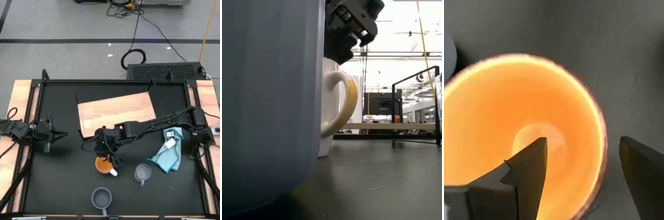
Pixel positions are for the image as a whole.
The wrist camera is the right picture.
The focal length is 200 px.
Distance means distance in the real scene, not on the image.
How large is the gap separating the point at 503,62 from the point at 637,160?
0.258ft

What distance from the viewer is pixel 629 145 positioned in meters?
0.09

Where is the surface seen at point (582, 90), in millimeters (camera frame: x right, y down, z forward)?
(14, -10, 96)

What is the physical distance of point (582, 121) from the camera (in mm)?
110

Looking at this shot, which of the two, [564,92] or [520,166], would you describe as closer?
[520,166]

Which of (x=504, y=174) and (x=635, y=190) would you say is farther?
(x=635, y=190)

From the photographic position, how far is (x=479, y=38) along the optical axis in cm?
22.9

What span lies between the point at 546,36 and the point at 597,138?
165 millimetres

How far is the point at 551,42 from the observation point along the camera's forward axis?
22.2 centimetres

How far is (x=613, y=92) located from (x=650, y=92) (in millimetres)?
38

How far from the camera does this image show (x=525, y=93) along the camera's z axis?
0.13m

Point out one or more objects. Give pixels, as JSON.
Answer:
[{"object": "orange cup", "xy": [510, 137]}]

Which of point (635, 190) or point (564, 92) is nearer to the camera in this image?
point (635, 190)

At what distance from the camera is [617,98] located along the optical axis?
0.20 m

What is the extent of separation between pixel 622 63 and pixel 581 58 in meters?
0.04

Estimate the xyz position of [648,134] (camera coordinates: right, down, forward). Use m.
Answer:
(0.094, 0.024, 0.191)

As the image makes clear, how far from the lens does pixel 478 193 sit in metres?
0.04

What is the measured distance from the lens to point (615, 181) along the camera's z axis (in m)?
0.18
